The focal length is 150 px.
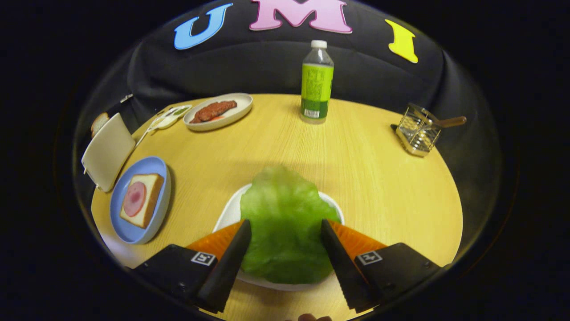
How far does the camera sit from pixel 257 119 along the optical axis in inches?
12.85

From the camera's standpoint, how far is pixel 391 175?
7.92 inches

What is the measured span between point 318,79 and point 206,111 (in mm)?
294

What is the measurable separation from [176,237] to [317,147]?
28.4cm

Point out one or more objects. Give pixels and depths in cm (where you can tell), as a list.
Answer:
- round wooden table [356, 178]: 20.1 cm
- green-labelled bottle [316, 82]: 22.3 cm
- white tray [227, 214]: 16.1 cm
- white toaster [107, 151]
- lettuce leaf [285, 223]: 14.0 cm
- wire rack [416, 131]

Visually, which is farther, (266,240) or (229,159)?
(229,159)

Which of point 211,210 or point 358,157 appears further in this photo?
point 358,157

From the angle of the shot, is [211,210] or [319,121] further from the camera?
[319,121]

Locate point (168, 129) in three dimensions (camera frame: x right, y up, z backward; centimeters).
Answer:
(-39.0, 13.6, -33.6)

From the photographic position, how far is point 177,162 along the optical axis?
0.24 metres

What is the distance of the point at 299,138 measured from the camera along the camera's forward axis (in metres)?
0.27

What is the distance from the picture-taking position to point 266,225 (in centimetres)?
13.9

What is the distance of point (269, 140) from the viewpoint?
26.9cm

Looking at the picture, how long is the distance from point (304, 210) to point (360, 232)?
0.260 feet

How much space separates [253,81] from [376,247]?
62.2 centimetres

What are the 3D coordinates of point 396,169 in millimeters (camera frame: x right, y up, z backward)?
(191, -6, -210)

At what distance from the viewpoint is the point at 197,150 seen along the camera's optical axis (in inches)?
10.18

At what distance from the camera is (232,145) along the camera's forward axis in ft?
0.86
